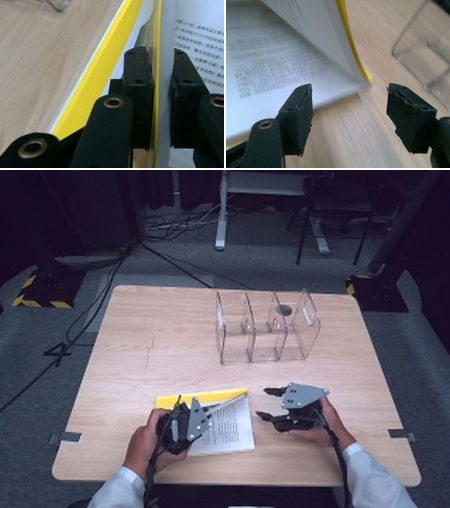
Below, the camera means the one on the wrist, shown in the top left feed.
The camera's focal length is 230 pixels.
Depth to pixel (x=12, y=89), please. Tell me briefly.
About 251 mm from the camera.
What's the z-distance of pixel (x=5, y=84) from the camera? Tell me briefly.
Approximately 259 mm.
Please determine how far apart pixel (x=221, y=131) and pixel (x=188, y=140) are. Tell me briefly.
About 25 mm, straight-line.
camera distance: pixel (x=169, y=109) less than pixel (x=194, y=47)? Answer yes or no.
Yes.
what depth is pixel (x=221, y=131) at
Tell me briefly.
61 mm, roughly.
